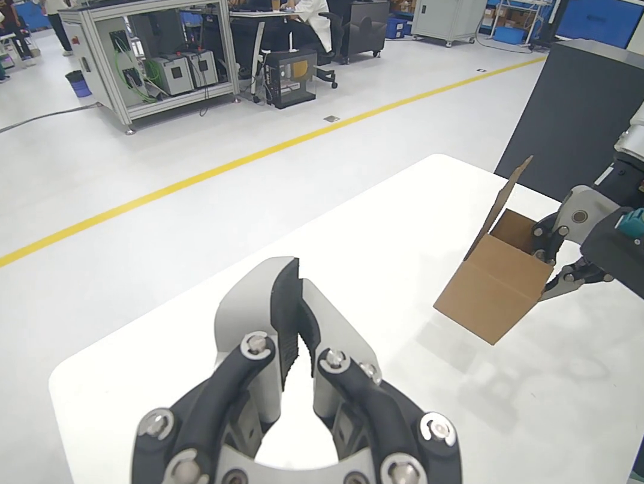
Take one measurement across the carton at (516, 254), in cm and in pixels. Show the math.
Physical size ≈ 7.4 cm
Endpoints: (480, 233), (550, 274)
Size in the image = √((550 - 480)² + (274 - 233)²) = 81 px
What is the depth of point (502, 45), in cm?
493.2
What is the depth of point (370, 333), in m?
0.427
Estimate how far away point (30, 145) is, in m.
2.483
